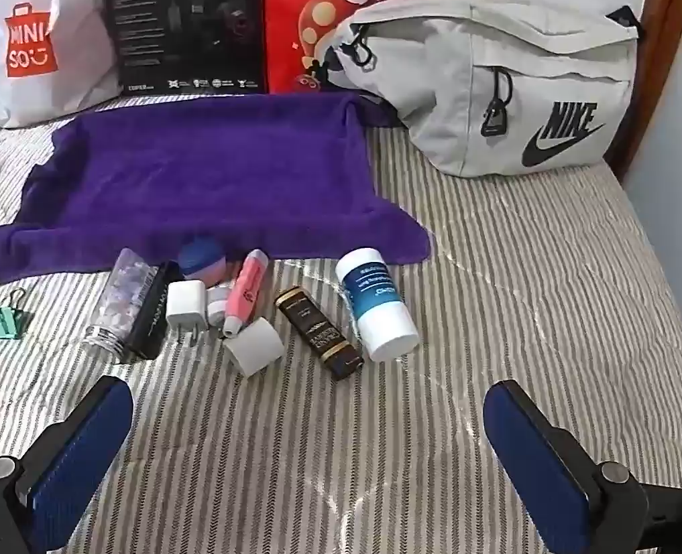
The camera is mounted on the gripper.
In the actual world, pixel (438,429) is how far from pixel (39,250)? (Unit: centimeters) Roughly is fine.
35 cm
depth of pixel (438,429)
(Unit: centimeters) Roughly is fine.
25 cm
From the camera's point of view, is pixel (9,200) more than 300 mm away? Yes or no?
yes
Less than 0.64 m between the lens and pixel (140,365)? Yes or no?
yes
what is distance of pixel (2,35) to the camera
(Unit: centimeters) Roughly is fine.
33 cm
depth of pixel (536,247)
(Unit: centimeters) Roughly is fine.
36 cm
